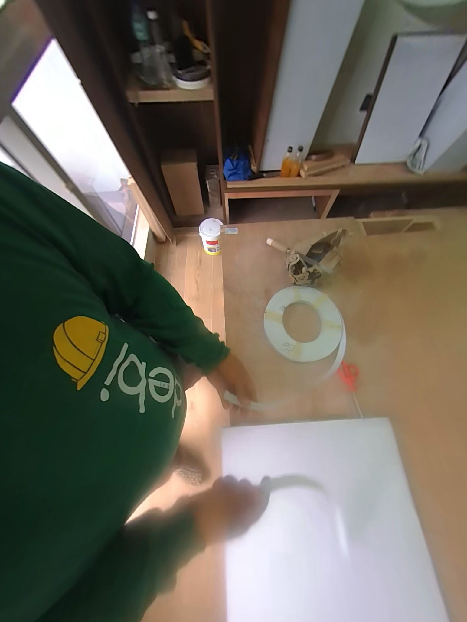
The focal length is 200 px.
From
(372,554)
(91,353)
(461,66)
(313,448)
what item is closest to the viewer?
(91,353)

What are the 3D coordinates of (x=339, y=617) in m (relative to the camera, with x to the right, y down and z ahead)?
(0.229, 0.664, 0.439)

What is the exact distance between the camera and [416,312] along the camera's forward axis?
0.81m

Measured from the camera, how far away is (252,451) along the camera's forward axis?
2.223 feet

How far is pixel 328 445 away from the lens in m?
0.66

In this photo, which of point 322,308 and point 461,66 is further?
point 461,66

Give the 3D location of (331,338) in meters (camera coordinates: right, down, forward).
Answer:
(0.337, 0.094, 0.694)

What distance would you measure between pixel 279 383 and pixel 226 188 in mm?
1214

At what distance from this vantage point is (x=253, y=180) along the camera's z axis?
4.144 ft

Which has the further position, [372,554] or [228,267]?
[228,267]

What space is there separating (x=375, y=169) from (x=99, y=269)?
5.473ft

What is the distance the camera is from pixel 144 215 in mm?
1382

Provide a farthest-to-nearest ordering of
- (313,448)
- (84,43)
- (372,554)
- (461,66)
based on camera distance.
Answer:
(461,66)
(84,43)
(313,448)
(372,554)

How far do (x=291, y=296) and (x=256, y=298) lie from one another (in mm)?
131

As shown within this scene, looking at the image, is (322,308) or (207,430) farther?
(207,430)

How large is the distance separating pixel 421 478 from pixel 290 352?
48.4cm

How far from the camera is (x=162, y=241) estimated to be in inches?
61.14

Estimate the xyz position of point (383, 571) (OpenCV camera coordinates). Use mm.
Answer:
(339, 589, 460)

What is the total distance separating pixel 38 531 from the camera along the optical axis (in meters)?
0.20

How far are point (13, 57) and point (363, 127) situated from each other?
1.54 m

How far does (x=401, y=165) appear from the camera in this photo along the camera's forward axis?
1244 millimetres

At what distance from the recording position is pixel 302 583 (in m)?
0.49

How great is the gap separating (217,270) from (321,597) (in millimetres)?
1442
